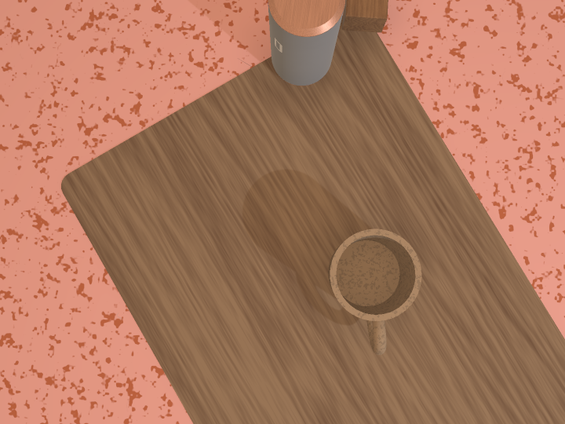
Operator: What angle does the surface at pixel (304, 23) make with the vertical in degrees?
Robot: About 90°.
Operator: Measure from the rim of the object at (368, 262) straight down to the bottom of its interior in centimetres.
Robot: About 5 centimetres.
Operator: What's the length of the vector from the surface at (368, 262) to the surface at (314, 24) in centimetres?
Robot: About 21 centimetres.
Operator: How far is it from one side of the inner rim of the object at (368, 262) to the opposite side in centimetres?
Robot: About 6 centimetres.
